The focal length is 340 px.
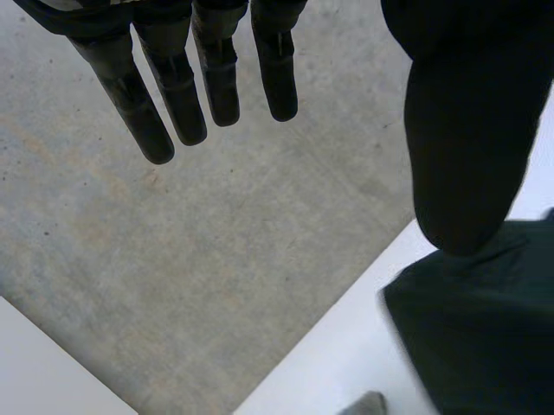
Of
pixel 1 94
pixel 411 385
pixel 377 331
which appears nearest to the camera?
pixel 411 385

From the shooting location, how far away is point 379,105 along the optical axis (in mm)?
662

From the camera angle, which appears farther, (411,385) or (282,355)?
(282,355)

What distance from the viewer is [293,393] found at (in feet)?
1.70

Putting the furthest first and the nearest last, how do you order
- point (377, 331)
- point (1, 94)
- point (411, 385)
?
point (1, 94) → point (377, 331) → point (411, 385)

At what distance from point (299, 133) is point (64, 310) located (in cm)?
53.0

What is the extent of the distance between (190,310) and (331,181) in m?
0.36

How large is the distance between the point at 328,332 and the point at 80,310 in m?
0.44

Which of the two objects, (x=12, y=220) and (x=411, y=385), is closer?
(x=411, y=385)

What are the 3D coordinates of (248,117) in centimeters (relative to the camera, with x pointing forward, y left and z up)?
(63.0, 5.4, 17.3)

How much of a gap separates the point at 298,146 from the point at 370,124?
149 mm

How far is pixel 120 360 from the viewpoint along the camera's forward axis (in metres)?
0.61

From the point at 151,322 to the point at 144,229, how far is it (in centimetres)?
17.1

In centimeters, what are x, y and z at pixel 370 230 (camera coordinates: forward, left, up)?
(66.3, -18.2, -3.9)

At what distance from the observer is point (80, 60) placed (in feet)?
1.93

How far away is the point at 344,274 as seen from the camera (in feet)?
2.16

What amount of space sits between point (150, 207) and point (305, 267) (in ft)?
1.01

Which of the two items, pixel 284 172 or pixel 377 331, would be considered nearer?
pixel 377 331

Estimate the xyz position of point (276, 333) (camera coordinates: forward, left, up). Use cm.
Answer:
(64.3, 0.2, -23.3)

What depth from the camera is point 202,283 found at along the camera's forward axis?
0.62 meters

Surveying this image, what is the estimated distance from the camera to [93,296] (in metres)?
0.60

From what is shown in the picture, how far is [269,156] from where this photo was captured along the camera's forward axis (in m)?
0.64

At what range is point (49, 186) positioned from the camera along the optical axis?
1.926ft
